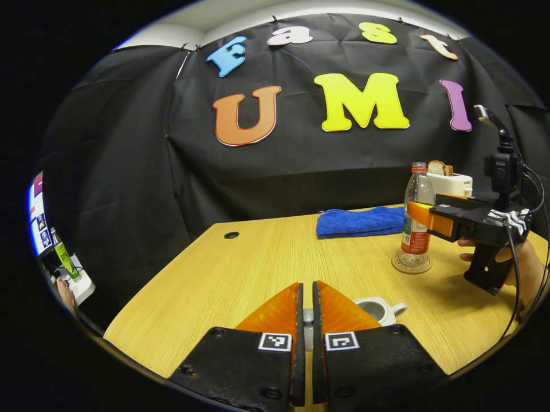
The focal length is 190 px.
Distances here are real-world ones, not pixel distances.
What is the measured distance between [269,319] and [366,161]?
644 mm

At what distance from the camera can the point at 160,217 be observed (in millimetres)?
706

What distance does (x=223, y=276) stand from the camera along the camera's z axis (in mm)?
365

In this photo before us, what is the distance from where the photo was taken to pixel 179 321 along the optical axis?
0.718 feet

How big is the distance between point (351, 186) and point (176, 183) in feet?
2.499

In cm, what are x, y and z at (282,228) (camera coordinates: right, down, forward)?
(2.3, 8.6, 60.8)

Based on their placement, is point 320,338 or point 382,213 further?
point 382,213

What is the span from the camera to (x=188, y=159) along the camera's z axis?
755 millimetres

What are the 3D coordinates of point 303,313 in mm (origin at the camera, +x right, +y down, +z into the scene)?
(15, 79, 99)

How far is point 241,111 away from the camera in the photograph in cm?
66.6

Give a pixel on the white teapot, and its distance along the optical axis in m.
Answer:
[379, 310], 0.153 m

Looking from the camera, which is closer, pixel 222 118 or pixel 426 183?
pixel 426 183

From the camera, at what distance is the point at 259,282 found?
333mm

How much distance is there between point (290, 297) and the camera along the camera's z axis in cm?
12.1

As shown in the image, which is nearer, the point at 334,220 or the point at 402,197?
the point at 334,220

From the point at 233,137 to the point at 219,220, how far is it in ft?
1.345

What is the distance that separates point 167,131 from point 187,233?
0.581 meters

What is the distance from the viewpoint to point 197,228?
0.820 metres
